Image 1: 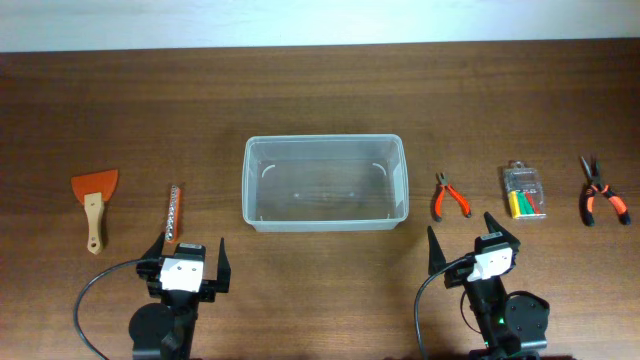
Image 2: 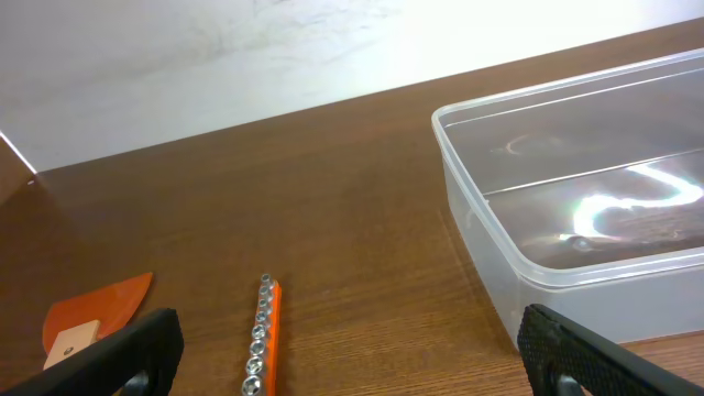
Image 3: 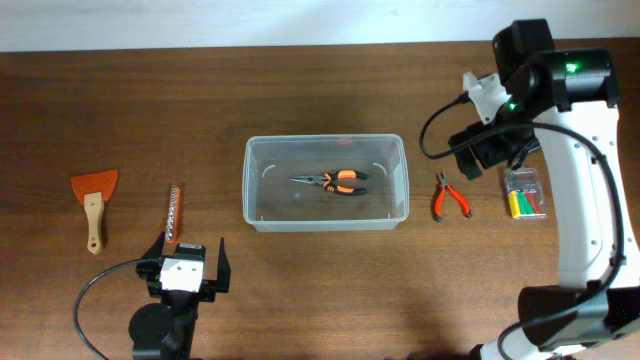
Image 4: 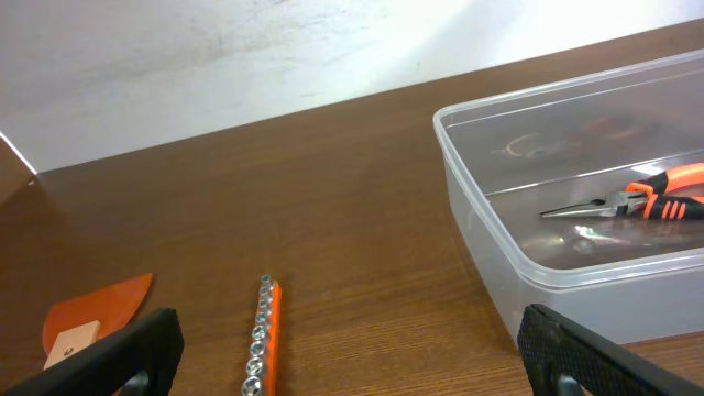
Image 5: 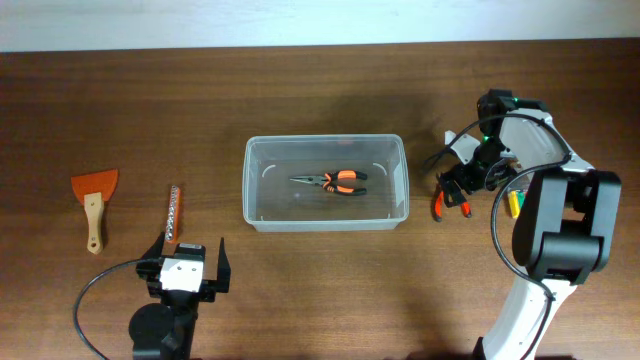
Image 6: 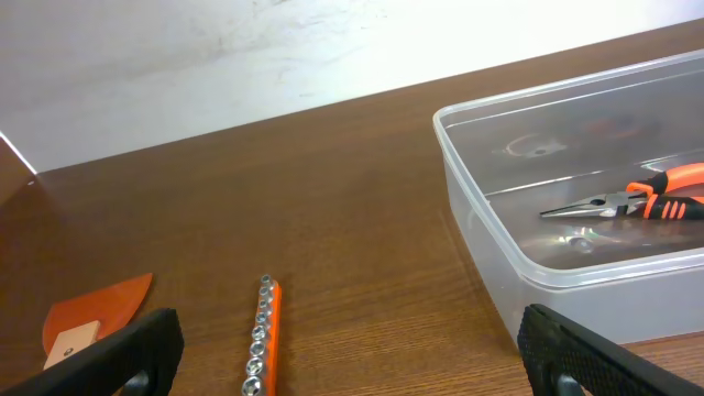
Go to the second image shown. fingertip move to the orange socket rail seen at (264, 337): 0.07m to the left, 0.14m down and 0.12m forward
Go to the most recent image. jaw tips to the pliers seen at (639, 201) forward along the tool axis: 0.19m
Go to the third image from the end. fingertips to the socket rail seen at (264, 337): 0.07m to the left, 0.14m down and 0.12m forward
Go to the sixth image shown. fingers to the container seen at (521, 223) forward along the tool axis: 0.21m
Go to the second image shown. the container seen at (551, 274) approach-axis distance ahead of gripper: 0.06m
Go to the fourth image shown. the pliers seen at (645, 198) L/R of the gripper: Right
